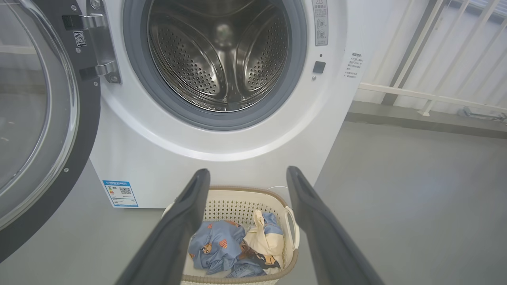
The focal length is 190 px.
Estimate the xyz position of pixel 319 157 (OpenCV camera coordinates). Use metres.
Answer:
(0.172, 0.048, 0.508)

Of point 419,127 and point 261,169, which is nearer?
point 261,169

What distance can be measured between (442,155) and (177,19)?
1.499 metres

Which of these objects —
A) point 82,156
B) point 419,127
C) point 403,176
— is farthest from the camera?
point 419,127

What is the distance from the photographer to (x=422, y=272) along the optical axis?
0.522 m

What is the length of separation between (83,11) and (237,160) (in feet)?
1.276

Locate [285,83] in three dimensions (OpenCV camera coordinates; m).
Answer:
(0.066, -0.116, 0.403)

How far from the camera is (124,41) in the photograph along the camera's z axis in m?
0.323

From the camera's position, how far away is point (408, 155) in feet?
3.441

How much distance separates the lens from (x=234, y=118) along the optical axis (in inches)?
17.25

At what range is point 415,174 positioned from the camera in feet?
2.996

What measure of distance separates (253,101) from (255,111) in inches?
1.34

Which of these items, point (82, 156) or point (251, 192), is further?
point (251, 192)

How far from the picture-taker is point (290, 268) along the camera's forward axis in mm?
365

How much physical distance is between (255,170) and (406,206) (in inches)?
25.24

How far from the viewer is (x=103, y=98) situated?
36.3cm

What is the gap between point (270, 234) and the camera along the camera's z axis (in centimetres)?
42.7
